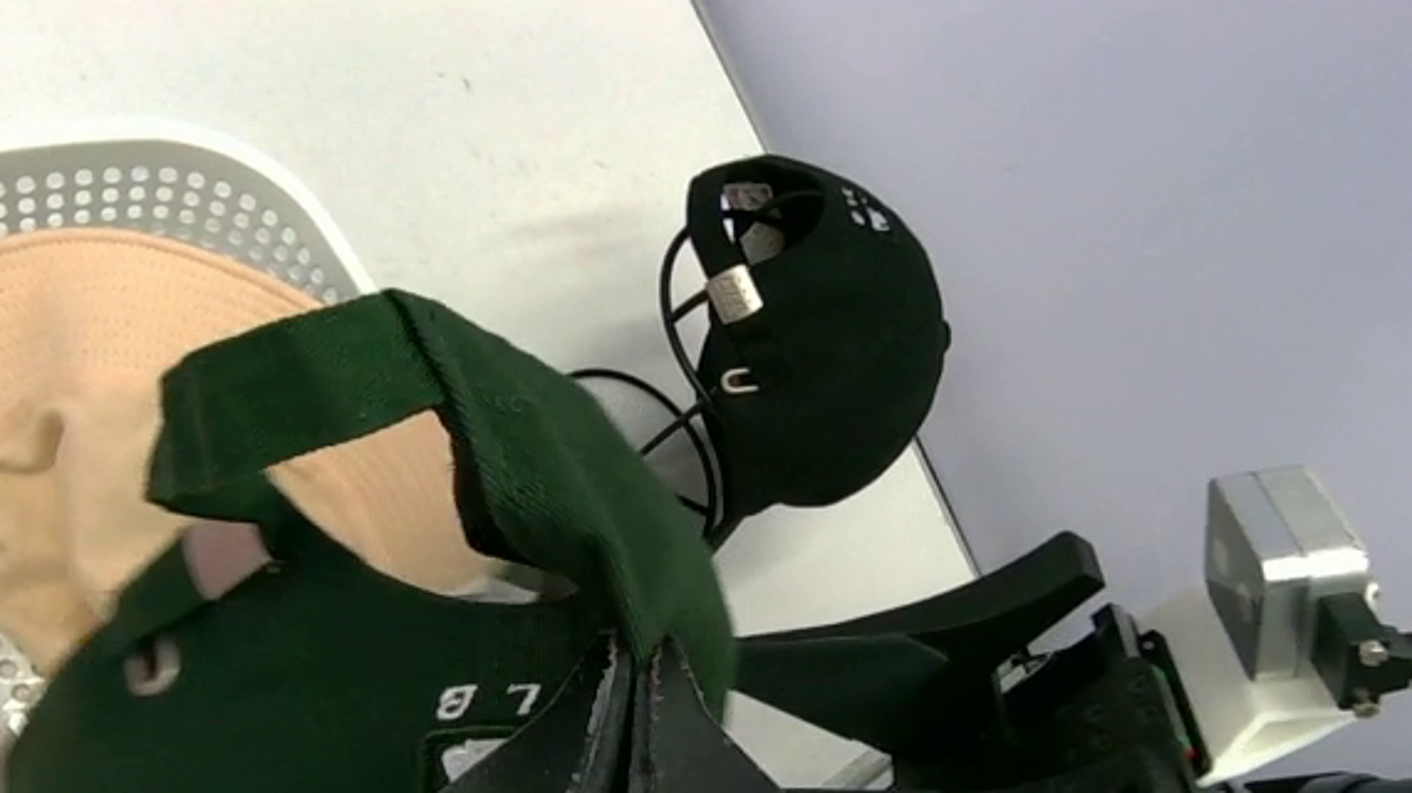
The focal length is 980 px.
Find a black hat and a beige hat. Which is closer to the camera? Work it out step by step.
Black hat: pixel (823, 350), depth ≈ 42.5 cm
Beige hat: pixel (35, 340), depth ≈ 38.1 cm
Comparison: 38.1 < 42.5
Answer: beige hat
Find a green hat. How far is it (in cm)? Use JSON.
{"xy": [268, 680], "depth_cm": 18.9}
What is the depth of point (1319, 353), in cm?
62.7
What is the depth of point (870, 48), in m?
0.777
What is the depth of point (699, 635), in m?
0.157
